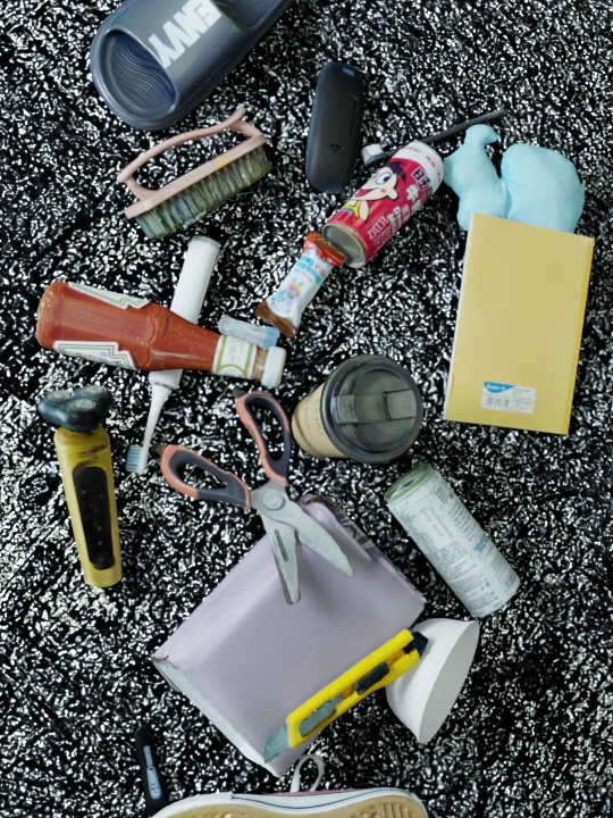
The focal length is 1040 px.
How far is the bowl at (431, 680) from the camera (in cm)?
94.5
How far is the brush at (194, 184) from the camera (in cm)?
93.5
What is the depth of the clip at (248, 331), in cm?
95.5
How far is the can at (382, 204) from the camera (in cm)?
100.7
